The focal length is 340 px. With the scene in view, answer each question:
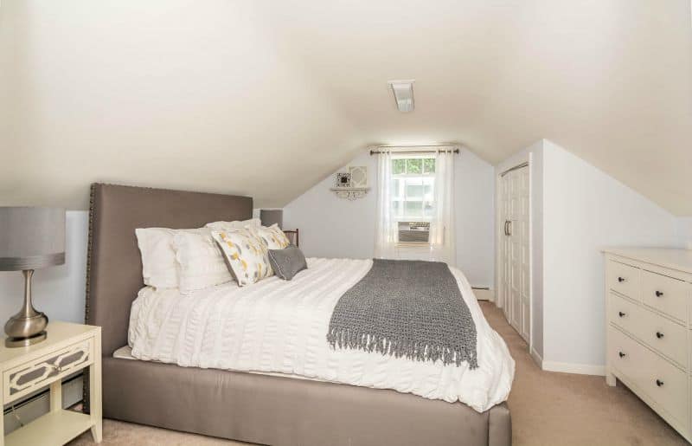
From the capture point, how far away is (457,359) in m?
1.58

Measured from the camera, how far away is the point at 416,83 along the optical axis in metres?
2.54

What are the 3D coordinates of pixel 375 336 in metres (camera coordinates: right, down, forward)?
(0.15, 0.56, 1.69)

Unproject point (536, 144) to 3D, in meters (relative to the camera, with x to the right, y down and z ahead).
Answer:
(1.63, -0.67, 2.94)

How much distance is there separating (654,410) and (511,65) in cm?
217

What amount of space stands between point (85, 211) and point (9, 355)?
101 cm

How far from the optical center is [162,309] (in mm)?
2000

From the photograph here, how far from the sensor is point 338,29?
1.81 m

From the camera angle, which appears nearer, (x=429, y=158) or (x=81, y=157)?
(x=81, y=157)

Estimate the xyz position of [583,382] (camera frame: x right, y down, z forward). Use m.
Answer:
(1.75, 1.18, 2.54)

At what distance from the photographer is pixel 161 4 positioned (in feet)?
4.28

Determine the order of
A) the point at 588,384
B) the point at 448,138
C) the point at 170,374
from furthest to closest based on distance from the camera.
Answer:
1. the point at 448,138
2. the point at 588,384
3. the point at 170,374

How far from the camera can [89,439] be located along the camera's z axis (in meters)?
1.83

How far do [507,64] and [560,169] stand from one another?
42.6 inches

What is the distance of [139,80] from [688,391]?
3032mm

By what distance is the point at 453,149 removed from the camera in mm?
4809

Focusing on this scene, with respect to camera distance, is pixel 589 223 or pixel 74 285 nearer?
pixel 74 285

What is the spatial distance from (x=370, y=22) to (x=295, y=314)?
1.55 m

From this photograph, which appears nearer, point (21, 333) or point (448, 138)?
point (21, 333)

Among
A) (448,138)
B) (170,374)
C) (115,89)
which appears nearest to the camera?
(115,89)

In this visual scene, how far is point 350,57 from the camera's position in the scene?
2.13 m

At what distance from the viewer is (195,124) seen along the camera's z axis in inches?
82.1

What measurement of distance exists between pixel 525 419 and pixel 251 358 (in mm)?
1671
